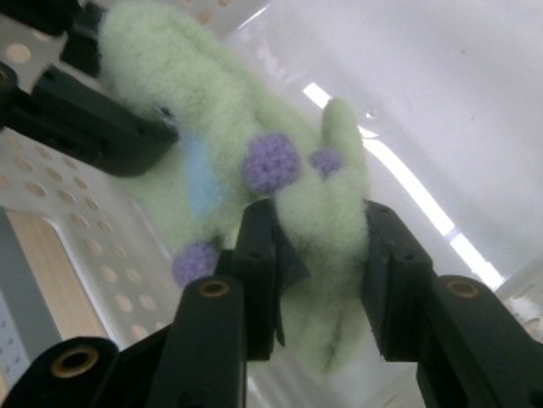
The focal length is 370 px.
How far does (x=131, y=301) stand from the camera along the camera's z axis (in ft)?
0.520

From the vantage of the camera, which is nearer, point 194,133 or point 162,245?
point 194,133

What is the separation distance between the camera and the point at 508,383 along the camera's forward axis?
0.152ft

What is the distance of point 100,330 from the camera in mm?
195

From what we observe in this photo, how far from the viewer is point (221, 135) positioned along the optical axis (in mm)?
89

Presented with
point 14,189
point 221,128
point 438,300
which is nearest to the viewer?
point 438,300

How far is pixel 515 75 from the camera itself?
0.166 metres

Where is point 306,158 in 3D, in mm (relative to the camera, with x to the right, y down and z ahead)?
(9, -11, 93)

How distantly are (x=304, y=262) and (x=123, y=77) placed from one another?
0.208ft

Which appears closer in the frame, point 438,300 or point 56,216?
point 438,300

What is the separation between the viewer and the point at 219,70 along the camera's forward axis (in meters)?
0.092

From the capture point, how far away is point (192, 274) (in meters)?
0.099

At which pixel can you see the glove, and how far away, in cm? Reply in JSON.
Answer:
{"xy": [202, 153], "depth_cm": 9.3}

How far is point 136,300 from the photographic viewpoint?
16.3 cm

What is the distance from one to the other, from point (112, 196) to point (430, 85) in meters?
0.176

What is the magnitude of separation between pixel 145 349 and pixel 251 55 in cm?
18.3

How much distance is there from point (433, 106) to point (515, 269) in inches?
3.20

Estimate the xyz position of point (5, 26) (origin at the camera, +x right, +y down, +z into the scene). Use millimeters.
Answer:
(-109, -73, 153)
